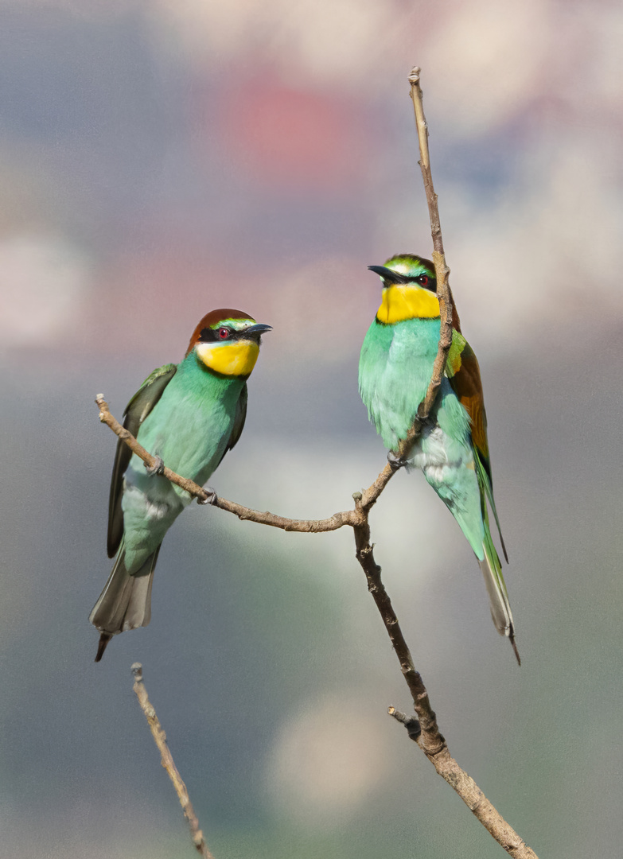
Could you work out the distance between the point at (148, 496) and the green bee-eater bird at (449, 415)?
About 0.216 m.
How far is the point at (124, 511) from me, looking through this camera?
About 0.808 m.
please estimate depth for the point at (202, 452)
About 0.793 m.
